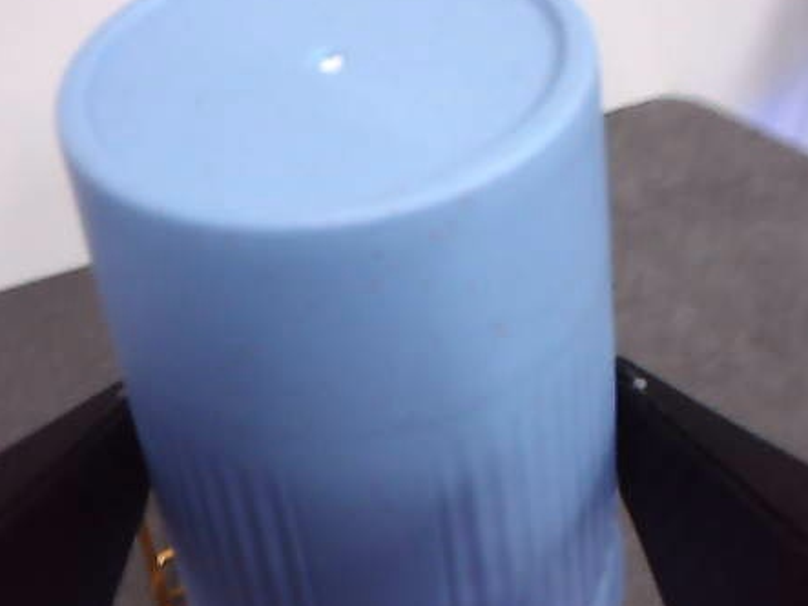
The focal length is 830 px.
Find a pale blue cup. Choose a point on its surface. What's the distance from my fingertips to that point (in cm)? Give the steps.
Where the fingertips would meet: pixel (383, 389), depth ≈ 13.3 cm
Pale blue cup: pixel (336, 152), depth ≈ 7.8 cm
Ahead = object depth − fingertip depth = 7.8 − 13.3 = -5.5 cm
Right of the fingertips ≈ -0.4 cm
Down from the fingertips ≈ -3.3 cm
Straight-line distance = √(ahead² + right² + down²) = √((-5.5)² + (-0.4)² + (-3.3)²) = 6.4 cm
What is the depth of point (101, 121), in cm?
8.4
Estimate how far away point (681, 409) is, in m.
0.11
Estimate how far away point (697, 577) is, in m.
0.10
